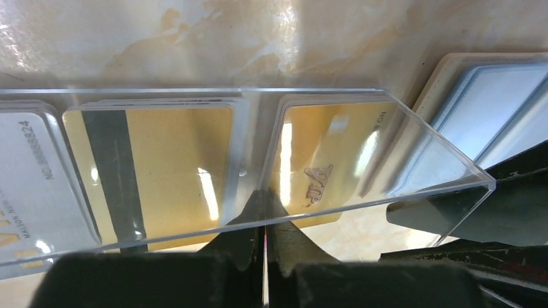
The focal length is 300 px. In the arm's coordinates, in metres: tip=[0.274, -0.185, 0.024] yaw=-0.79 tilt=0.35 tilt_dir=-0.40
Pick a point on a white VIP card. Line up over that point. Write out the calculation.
White VIP card: at (29, 212)
Where the gripper would land: (261, 195)
Gap right in the picture: about -0.096 m
Gap up in the picture: about 0.022 m (measured parallel to the ground, though from here the point appears below the landing spot)
Picture right, in the arm's axes = (cos(yaw), sin(yaw)) = (cos(-0.79), sin(-0.79)) = (0.704, -0.710)
Picture up, in the arm's axes = (-sin(yaw), cos(yaw)) = (0.710, 0.704)
Move = gap right * picture right + gap up * picture up = -0.096 * (0.704, -0.710) + 0.022 * (0.710, 0.704) = (-0.052, 0.084) m
Target = tip + move = (0.274, -0.185) + (-0.052, 0.084) = (0.222, -0.101) m
Distance to move = sqrt((-0.052)^2 + 0.084^2) = 0.099 m
Lined up before moving (within 0.02 m)? 0.099 >= 0.02, so no
